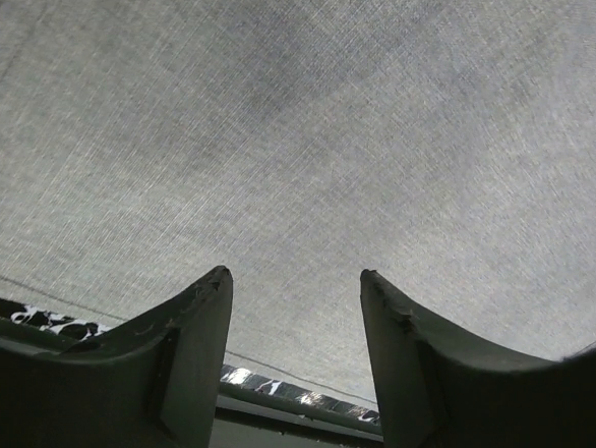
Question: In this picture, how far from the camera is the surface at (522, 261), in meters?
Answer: 0.270m.

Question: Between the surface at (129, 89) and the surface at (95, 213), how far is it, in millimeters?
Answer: 61mm.

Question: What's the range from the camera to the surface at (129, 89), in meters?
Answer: 0.150m.

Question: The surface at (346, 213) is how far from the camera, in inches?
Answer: 8.3in.

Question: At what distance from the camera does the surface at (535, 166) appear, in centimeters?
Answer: 21.8cm.

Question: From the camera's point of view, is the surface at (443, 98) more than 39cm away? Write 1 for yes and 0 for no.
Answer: 0

